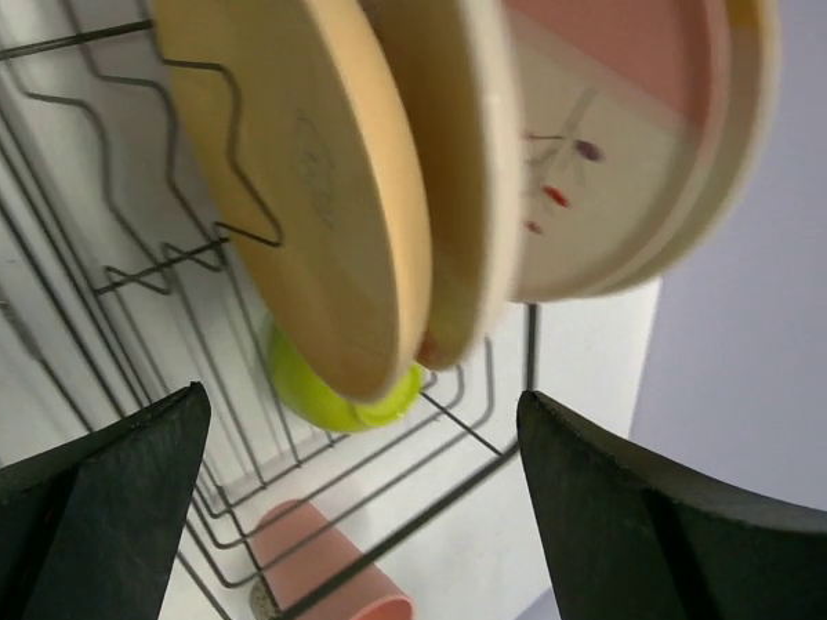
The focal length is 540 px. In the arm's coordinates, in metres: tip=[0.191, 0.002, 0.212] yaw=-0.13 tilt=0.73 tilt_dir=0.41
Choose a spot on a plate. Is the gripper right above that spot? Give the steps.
Plate: at (448, 47)
Going straight down, the gripper lands at: (144, 212)
Offset right in the picture ~ 0.041 m
Offset up in the picture ~ 0.084 m
Picture right, in the arm's axes = (cos(yaw), sin(yaw)) = (cos(-0.13), sin(-0.13)) = (0.992, -0.130)
Picture up, in the arm's axes = (-sin(yaw), cos(yaw)) = (0.130, 0.992)
Move = offset right * picture right + offset up * picture up = 0.041 * (0.992, -0.130) + 0.084 * (0.130, 0.992) = (0.052, 0.078) m
Target = tip + move = (0.191, 0.002) + (0.052, 0.078) = (0.243, 0.080) m
Distance to move = sqrt(0.052**2 + 0.078**2) = 0.094 m
Lined up (within 0.02 m)? 0.094 >= 0.02, so no
